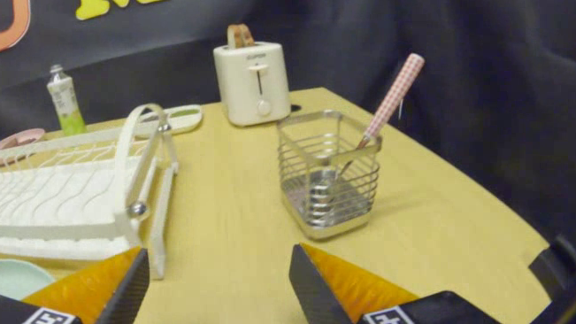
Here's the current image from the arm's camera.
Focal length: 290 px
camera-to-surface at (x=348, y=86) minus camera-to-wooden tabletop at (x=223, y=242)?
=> about 66.4 centimetres
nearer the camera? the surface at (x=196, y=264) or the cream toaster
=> the surface at (x=196, y=264)
